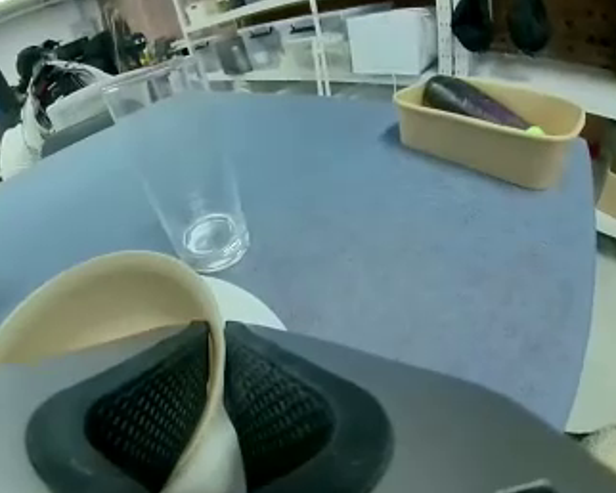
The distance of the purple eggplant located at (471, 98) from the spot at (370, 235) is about 6.9 in.
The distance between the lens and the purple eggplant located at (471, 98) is 9.8 in.
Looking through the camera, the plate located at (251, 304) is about 6.0 in away.
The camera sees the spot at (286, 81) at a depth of 65.6 in.
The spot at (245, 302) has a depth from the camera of 6.0 in.
